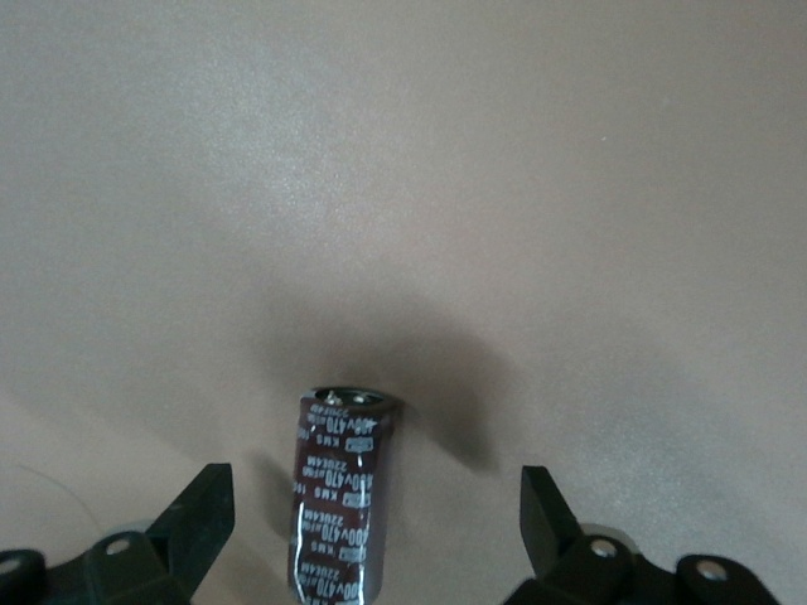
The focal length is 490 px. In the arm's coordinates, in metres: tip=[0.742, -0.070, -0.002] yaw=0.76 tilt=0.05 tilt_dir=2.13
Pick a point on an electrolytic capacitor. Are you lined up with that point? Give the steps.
Electrolytic capacitor: at (338, 492)
Going straight down, the gripper lands at: (376, 492)
Gap right in the picture ~ -0.009 m
Gap up in the picture ~ 0.010 m
Picture right, in the arm's axes = (cos(yaw), sin(yaw)) = (cos(0.76), sin(0.76)) = (0.725, 0.689)
Picture up, in the arm's axes = (-sin(yaw), cos(yaw)) = (-0.689, 0.725)
Move = gap right * picture right + gap up * picture up = -0.009 * (0.725, 0.689) + 0.010 * (-0.689, 0.725) = (-0.013, 0.001) m
New position = tip + move = (0.742, -0.070) + (-0.013, 0.001) = (0.729, -0.069) m
Distance to move = sqrt((-0.013)**2 + 0.001**2) = 0.013 m
Lined up (within 0.02 m)? 0.013 < 0.02, so yes
